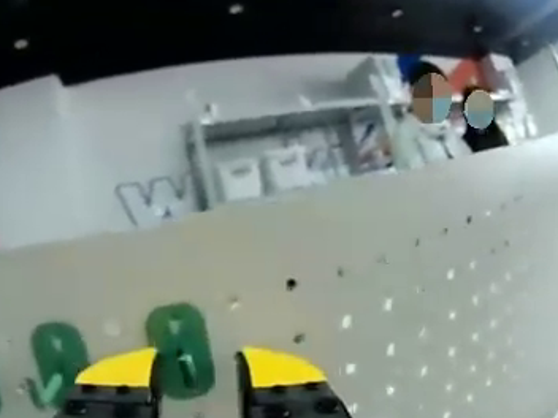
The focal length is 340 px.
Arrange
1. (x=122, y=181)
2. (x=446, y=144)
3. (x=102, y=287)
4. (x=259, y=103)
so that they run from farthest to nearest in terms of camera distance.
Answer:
(x=259, y=103) → (x=122, y=181) → (x=446, y=144) → (x=102, y=287)

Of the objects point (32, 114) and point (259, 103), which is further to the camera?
point (259, 103)

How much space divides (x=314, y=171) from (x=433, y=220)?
110.16 inches

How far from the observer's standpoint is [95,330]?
0.381ft

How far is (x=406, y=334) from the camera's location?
0.168m

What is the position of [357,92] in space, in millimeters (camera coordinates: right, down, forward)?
(753, -1027, 2888)

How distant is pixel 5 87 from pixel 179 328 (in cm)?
296.3

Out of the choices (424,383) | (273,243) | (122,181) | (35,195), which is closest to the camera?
(273,243)

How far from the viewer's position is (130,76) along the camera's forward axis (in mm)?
2438

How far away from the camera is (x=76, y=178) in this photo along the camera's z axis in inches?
86.56

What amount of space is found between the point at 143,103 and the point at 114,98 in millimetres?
245

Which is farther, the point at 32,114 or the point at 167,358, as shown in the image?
the point at 32,114

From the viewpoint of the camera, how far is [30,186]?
195.2cm

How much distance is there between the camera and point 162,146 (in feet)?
8.117

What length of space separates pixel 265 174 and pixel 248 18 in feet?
4.214

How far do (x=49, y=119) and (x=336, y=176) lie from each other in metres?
2.469

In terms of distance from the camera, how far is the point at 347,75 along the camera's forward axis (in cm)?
295.8

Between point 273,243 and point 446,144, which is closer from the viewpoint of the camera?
point 273,243

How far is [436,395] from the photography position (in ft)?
0.580

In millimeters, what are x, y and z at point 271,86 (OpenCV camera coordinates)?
(-31, -1071, 2832)

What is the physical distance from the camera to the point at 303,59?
9.767 ft

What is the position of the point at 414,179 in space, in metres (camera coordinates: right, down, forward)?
(0.077, -0.015, 0.177)

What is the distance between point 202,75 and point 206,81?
72mm
